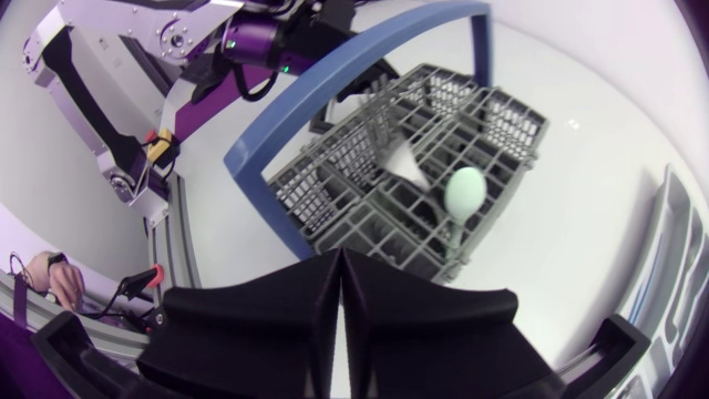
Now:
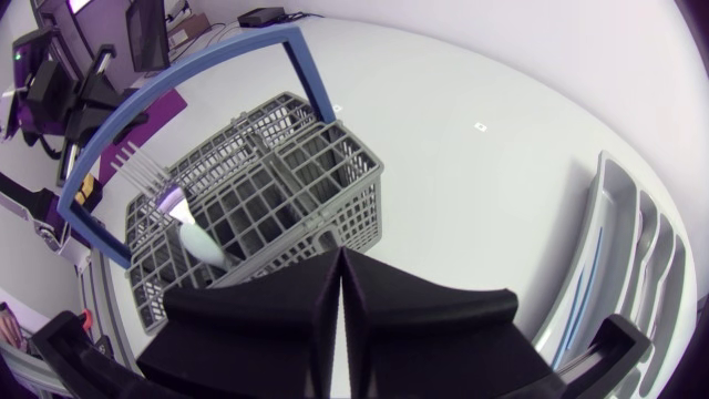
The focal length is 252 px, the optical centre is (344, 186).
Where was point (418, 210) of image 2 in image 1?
[529, 190]
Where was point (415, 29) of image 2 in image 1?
[507, 21]
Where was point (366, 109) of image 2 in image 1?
hidden
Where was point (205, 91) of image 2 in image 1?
hidden
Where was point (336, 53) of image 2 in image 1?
[436, 35]
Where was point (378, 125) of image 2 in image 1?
hidden
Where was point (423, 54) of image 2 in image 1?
[519, 47]
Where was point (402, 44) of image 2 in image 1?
[498, 35]
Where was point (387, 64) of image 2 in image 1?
hidden
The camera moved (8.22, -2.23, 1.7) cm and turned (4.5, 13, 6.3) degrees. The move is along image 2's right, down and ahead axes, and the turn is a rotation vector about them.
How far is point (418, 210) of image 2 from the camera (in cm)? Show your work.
In image 1: (529, 190)
Lens distortion: too large to triangulate
Depth ≈ 27.7 cm
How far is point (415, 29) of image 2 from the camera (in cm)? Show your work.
In image 1: (507, 21)
Lens distortion: too large to triangulate
Depth ≈ 57.0 cm
